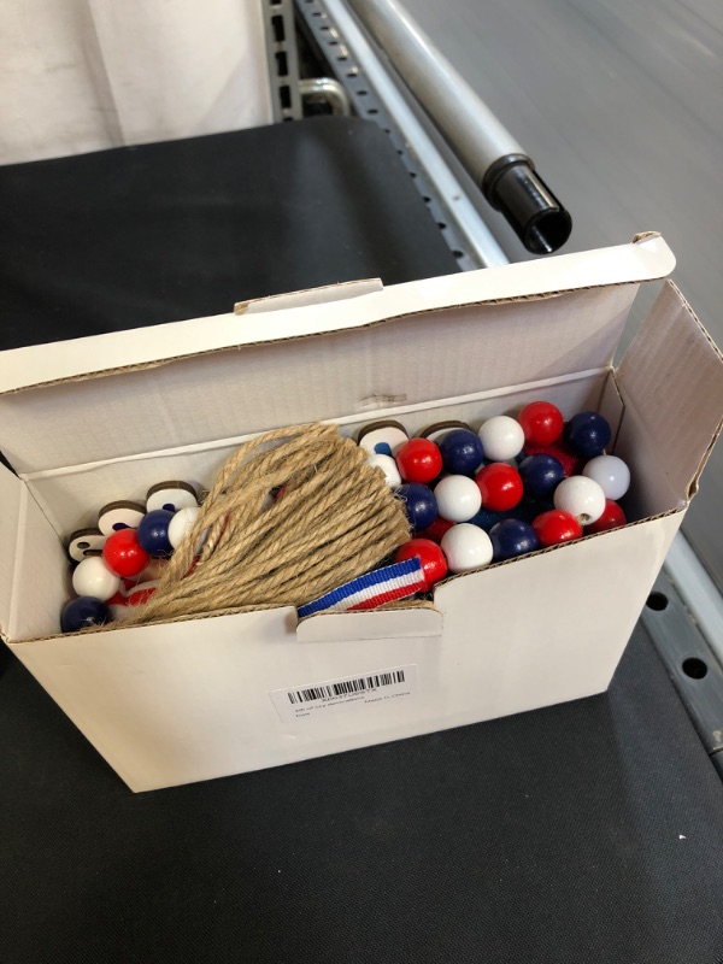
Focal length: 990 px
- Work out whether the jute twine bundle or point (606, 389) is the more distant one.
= point (606, 389)
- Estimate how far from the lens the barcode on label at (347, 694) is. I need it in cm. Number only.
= 34.9
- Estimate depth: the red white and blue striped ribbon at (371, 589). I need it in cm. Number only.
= 30.9
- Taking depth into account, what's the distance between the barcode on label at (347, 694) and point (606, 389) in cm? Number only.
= 15.9
